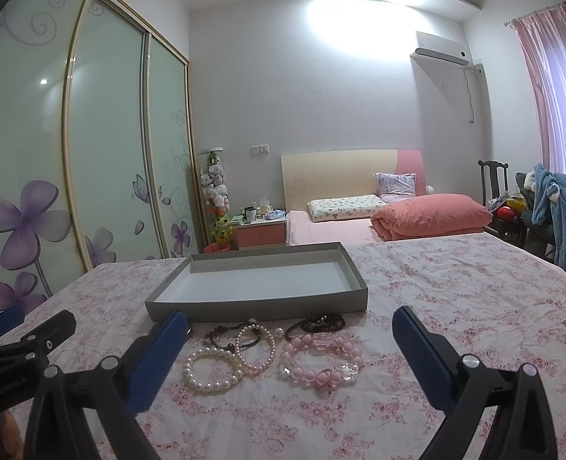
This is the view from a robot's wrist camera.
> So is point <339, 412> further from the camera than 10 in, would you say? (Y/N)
N
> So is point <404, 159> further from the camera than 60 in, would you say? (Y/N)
Y
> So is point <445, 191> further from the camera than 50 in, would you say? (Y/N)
Y
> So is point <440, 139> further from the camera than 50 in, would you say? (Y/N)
Y
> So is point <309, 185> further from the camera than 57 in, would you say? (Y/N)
Y
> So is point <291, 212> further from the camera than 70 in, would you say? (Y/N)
Y
